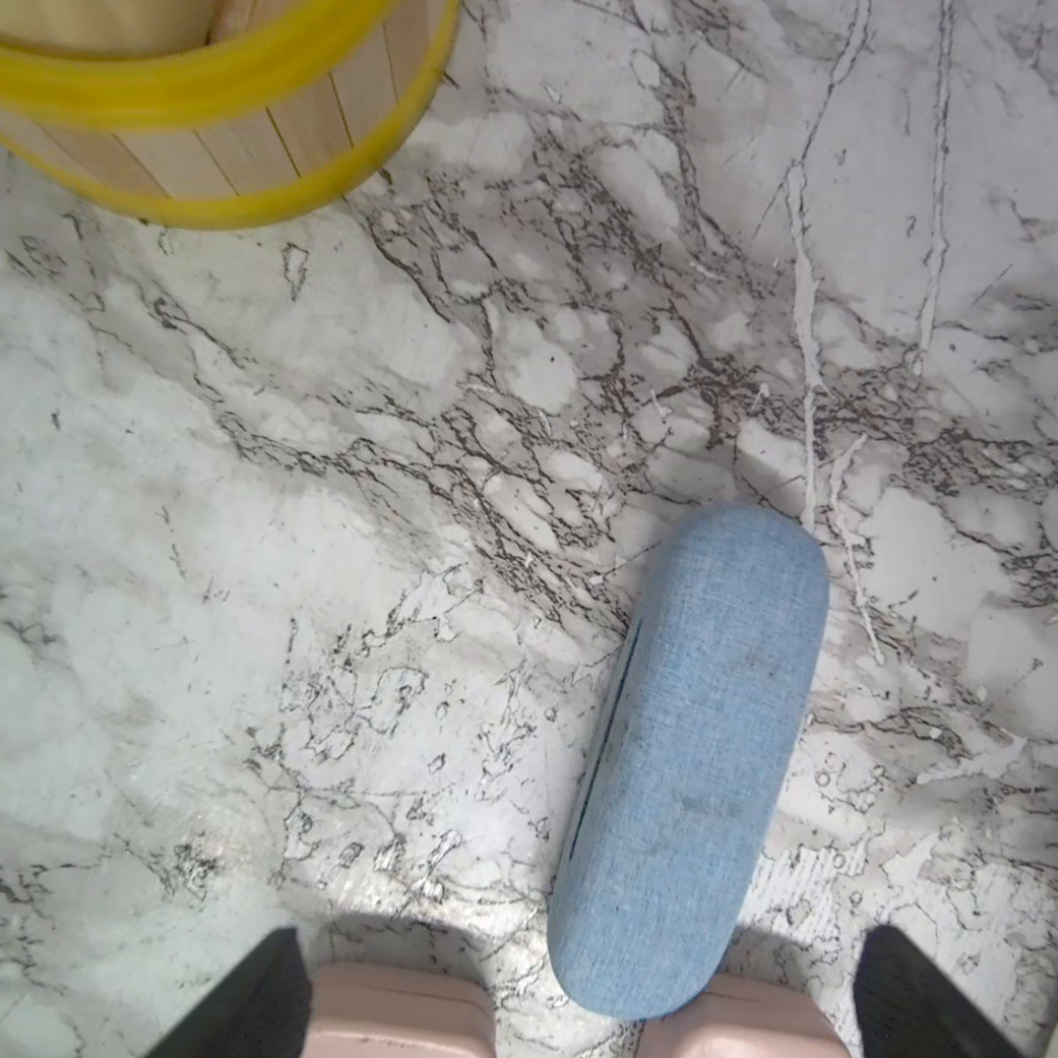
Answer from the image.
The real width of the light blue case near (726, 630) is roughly 5.9 centimetres.
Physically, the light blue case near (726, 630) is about 15.3 centimetres in length.
